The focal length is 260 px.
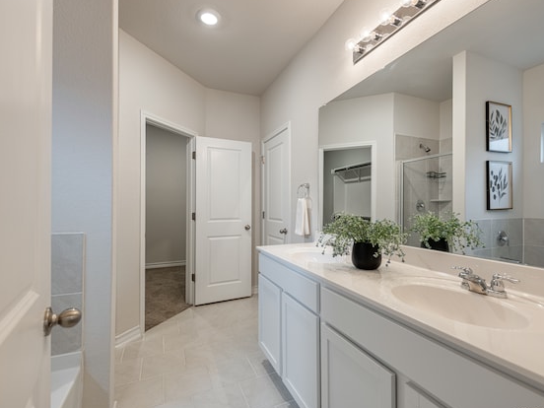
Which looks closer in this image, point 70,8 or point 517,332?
point 517,332

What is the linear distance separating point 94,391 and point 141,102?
2167mm

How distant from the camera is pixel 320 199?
2162 mm

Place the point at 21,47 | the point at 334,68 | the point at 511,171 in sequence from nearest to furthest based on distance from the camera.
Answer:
the point at 21,47, the point at 511,171, the point at 334,68

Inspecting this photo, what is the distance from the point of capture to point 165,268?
4.79 meters

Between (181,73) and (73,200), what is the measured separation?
213 cm

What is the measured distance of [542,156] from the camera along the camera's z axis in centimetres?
91

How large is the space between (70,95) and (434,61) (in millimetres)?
1727

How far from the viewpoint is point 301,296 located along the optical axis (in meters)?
1.35

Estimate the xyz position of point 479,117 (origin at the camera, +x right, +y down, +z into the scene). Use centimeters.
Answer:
(89, -37, 109)

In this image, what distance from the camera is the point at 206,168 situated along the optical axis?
304 centimetres

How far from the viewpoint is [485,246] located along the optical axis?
3.49 feet

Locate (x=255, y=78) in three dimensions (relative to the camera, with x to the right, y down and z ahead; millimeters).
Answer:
(-179, -1451, 3031)

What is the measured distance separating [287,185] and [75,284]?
1.92 m

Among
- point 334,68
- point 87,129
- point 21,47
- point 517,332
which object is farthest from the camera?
point 334,68

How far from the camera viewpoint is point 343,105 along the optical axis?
6.13 ft

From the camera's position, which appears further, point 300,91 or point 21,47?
point 300,91

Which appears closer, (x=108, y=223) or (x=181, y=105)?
(x=108, y=223)

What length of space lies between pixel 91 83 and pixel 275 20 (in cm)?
153

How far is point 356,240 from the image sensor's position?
51.7 inches

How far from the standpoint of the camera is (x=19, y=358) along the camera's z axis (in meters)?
0.46

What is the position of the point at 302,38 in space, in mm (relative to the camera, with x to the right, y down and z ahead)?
(274, -1465, 2317)

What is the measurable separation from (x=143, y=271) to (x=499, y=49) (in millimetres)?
2799
